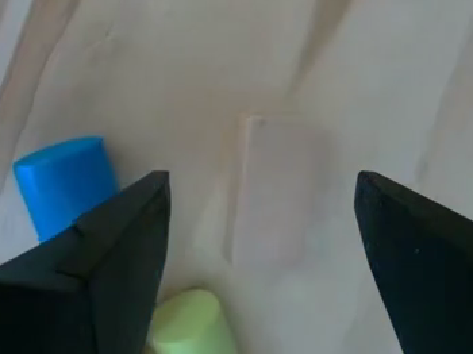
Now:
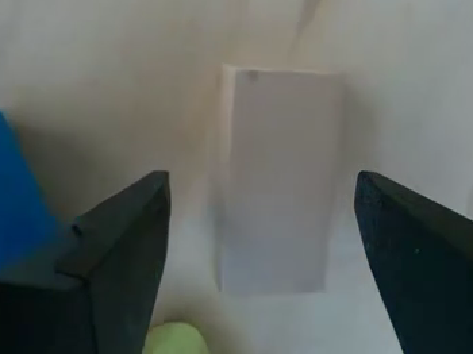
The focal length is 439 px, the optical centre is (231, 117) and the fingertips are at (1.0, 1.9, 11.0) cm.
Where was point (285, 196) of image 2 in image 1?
[281, 199]
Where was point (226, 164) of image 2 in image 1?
[243, 177]
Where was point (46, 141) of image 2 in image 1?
[122, 158]
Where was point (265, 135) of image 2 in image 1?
[269, 161]
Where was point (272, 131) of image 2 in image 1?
[274, 158]
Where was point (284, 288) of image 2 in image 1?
[278, 262]
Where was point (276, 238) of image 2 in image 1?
[273, 226]
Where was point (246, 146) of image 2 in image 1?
[257, 167]
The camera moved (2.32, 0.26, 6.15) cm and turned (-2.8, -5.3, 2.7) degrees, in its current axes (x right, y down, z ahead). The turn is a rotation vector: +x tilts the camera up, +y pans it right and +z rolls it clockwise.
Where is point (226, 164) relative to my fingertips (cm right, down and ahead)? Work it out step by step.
In image 1: (243, 177)
Lens distortion: small
Corrected for the turn = (243, 177) rotated by (2.8, 5.3, -2.7) degrees = (286, 154)
Shift in x = 286 - 226 = 60 px
Pixels from centre = 286 - 231 = 55 px
Depth = (focal length * move right - pixels from centre * move ahead) / shift = (439 * 2.32 - 55 * 6.15) / 60 = (1018.48 - 338.25) / 60 = 680.23 / 60 = 11.3 cm
Right of the camera = (x - centre x) * depth / focal length = (226 - 231) * 11.3 / 439 = -0.1 cm
Down from the camera = (y - centre y) * depth / focal length = (164 - 117) * 11.3 / 439 = 1.2 cm
From the fingertips = (right, down, depth) - fingertips = (-0.1, 1.2, 11.3) - (1.0, 1.9, 11.0) = (-1.1, -0.7, 0.3) cm
Would the fingertips close on that exact spot? maybe
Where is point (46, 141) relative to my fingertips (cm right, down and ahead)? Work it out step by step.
In image 1: (122, 158)
Lens distortion: small
Corrected for the turn = (122, 158) rotated by (2.8, 5.3, -2.7) degrees = (166, 140)
Shift in x = 166 - 46 = 120 px
Pixels from centre = 166 - 231 = -65 px
Depth = (focal length * move right - pixels from centre * move ahead) / shift = (439 * 2.32 - (-65) * 6.15) / 120 = (1018.48 - (-399.75)) / 120 = 1418.23 / 120 = 11.8 cm
Right of the camera = (x - centre x) * depth / focal length = (46 - 231) * 11.8 / 439 = -5.0 cm
Down from the camera = (y - centre y) * depth / focal length = (141 - 117) * 11.8 / 439 = 0.6 cm
From the fingertips = (right, down, depth) - fingertips = (-5.0, 0.6, 11.8) - (1.0, 1.9, 11.0) = (-6.0, -1.3, 0.8) cm
Would the fingertips close on that exact spot? no
